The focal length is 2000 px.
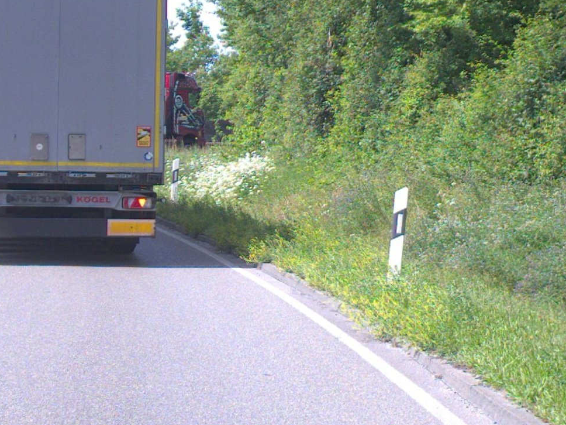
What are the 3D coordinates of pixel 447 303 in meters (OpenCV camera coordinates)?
(1.32, 0.73, 16.20)

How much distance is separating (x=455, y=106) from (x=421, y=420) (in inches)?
890

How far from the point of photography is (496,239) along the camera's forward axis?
72.3ft

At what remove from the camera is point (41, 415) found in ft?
36.7

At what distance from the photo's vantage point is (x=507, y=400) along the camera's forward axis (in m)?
11.5

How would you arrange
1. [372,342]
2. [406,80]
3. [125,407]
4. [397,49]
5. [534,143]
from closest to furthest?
[125,407]
[372,342]
[534,143]
[406,80]
[397,49]

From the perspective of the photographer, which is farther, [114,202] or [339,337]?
[114,202]

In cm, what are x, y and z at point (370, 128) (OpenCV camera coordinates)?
(172, -163, 3925)

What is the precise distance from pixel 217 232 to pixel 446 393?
60.1 ft

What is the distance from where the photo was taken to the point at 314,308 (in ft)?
61.6

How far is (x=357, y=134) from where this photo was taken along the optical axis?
40672 millimetres

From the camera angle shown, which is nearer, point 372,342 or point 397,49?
point 372,342

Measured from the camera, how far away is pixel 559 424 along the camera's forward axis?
403 inches

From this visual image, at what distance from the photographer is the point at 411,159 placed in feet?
114

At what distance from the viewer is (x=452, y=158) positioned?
104ft

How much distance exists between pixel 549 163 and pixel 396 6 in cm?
1331

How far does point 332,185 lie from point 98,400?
87.7ft

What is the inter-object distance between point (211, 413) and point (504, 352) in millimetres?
2773

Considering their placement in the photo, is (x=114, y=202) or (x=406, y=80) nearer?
(x=114, y=202)

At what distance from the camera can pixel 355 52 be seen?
1684 inches

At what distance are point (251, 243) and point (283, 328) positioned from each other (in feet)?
29.6

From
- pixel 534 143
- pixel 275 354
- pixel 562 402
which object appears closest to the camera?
pixel 562 402

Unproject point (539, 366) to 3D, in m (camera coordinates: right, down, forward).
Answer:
(1.57, 0.94, 12.28)
